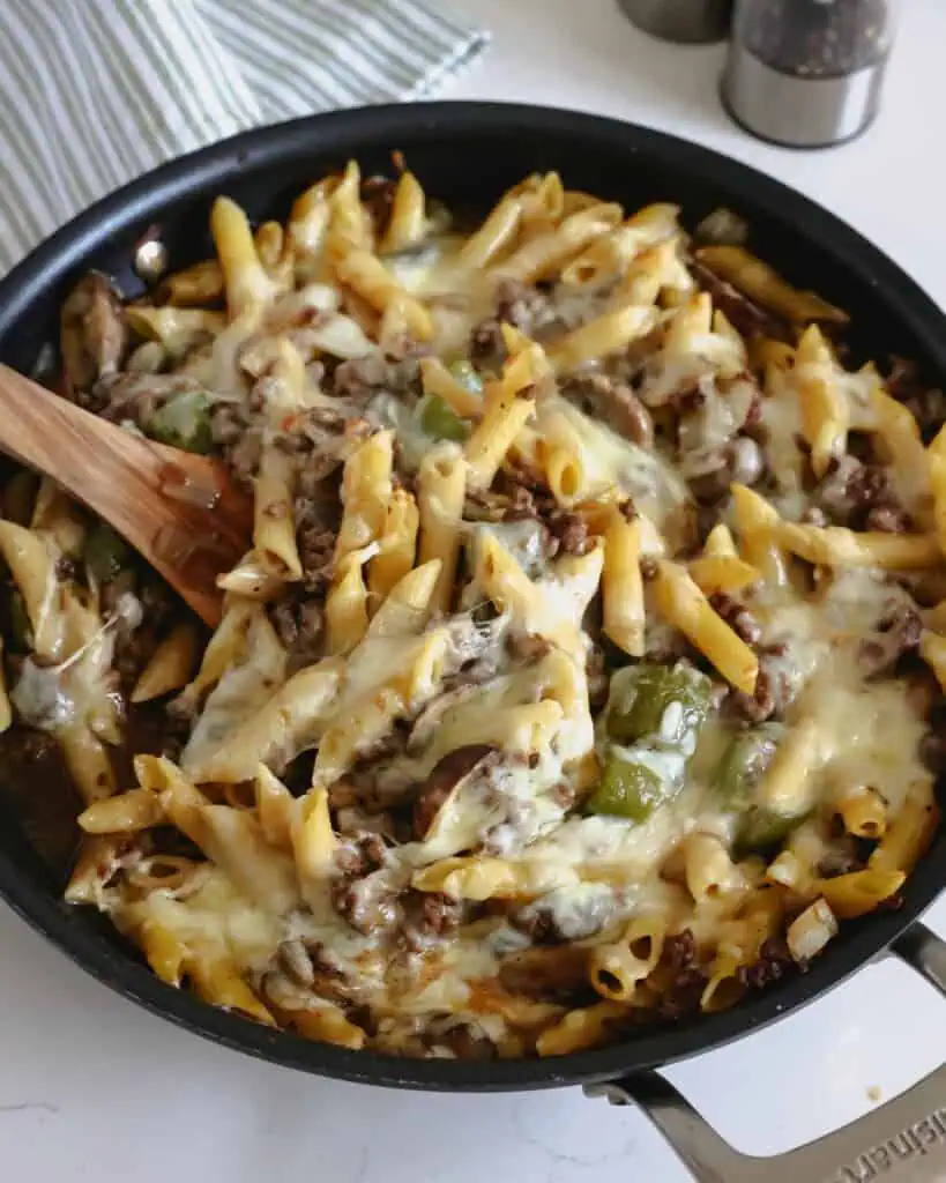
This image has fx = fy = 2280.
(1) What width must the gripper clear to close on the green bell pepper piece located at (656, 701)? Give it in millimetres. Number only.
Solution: 27
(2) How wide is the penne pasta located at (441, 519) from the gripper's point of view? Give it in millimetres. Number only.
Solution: 11
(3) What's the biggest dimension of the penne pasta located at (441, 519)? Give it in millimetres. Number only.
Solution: 44
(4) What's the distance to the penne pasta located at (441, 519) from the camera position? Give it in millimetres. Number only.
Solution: 609
